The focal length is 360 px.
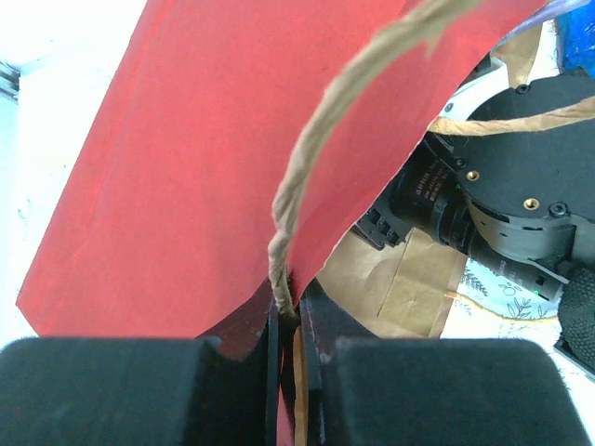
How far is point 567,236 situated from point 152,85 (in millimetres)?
243

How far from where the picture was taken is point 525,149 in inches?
4.60

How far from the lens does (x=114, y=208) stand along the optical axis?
24.1 centimetres

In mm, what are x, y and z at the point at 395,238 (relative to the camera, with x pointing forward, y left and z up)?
(266, -70, -7)

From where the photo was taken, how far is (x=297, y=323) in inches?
4.18

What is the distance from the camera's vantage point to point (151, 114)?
9.27 inches

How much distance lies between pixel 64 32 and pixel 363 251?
476 mm

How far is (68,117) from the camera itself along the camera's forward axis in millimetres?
440

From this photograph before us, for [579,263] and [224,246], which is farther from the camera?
[224,246]

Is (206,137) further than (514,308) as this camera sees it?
No

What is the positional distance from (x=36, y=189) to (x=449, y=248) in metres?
0.467

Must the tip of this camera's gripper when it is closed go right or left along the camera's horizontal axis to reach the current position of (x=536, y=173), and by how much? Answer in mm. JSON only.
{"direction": "right", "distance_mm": 79}

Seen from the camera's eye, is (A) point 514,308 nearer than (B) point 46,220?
Yes

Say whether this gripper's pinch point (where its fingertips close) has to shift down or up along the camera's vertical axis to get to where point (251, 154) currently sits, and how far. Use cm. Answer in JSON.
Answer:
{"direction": "up", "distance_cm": 6.1}

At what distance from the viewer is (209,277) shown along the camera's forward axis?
21.3 centimetres

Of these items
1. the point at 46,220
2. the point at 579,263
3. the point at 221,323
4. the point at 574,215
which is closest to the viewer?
the point at 221,323

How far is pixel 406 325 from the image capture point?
28.5 cm

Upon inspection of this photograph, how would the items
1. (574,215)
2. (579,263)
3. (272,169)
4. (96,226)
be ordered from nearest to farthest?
1. (574,215)
2. (579,263)
3. (272,169)
4. (96,226)

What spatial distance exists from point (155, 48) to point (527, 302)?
1.051 feet

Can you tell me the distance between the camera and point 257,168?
20.6cm

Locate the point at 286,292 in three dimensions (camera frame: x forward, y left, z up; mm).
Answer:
(112, 4, -20)

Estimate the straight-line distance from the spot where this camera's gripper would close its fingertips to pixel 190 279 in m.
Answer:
0.093

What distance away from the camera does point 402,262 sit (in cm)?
28.8

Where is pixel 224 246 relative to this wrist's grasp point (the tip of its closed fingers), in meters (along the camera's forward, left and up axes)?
(0.061, 0.040, 0.008)

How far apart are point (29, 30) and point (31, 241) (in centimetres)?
26.6

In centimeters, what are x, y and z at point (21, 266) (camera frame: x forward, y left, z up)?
(42.1, 32.9, -4.5)
